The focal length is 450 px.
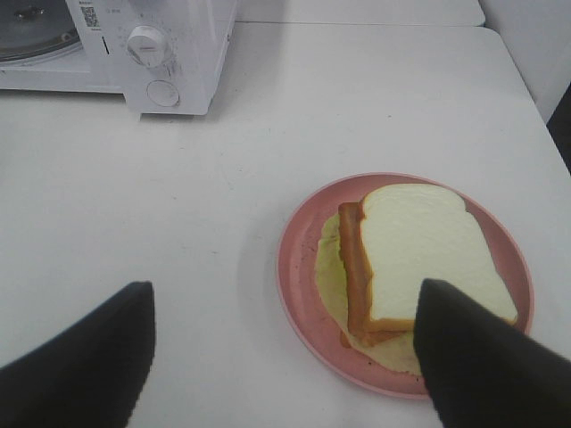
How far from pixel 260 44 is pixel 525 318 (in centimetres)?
49.1

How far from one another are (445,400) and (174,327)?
0.968 ft

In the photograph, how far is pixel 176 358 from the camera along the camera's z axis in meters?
0.347

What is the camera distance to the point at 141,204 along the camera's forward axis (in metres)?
0.451

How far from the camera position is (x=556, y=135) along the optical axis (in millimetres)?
587

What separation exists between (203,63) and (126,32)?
0.083 m

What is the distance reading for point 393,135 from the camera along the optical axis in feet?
1.693

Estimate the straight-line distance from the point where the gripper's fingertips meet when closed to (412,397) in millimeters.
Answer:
234

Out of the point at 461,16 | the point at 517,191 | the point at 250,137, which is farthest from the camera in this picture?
the point at 461,16

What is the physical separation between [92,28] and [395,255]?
14.24 inches

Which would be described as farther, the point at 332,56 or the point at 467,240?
the point at 332,56

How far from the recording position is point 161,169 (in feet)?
1.585

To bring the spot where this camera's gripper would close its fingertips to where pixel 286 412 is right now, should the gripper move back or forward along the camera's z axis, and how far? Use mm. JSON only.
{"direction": "forward", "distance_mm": 199}

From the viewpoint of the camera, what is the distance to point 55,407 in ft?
0.228

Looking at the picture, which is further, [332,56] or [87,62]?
[332,56]

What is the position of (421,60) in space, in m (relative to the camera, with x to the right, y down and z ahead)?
(0.188, -0.188, 0.618)

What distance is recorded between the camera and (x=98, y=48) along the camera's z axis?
1.516 ft

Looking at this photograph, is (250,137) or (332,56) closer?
(250,137)

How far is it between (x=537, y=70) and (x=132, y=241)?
523mm

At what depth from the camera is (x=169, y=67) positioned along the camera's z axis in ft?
1.550

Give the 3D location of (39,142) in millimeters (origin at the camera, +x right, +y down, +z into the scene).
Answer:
(-281, -62, 514)

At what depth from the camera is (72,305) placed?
37.8 centimetres

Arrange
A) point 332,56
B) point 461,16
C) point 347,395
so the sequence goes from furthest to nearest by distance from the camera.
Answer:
point 461,16 > point 332,56 > point 347,395

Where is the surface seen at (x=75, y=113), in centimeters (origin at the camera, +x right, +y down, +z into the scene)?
(-25.6, -10.1, 54.7)

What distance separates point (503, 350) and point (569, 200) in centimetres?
44.2

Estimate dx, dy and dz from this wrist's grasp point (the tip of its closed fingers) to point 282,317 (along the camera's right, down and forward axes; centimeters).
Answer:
(-0.3, 6.9, 24.7)

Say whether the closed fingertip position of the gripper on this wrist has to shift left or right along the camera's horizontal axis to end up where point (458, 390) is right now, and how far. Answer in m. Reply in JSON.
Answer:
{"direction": "right", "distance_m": 0.037}
